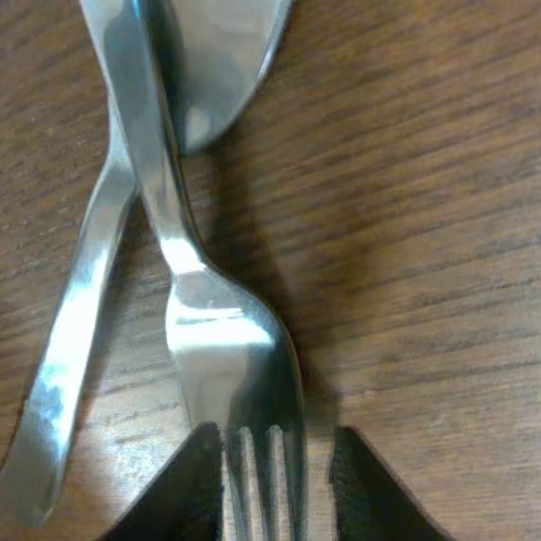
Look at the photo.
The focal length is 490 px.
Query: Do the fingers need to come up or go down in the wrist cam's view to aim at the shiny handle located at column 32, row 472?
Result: down
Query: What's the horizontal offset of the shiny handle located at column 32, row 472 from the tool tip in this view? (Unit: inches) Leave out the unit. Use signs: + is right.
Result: -2.7
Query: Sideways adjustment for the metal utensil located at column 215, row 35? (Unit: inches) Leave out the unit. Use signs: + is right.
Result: -0.4
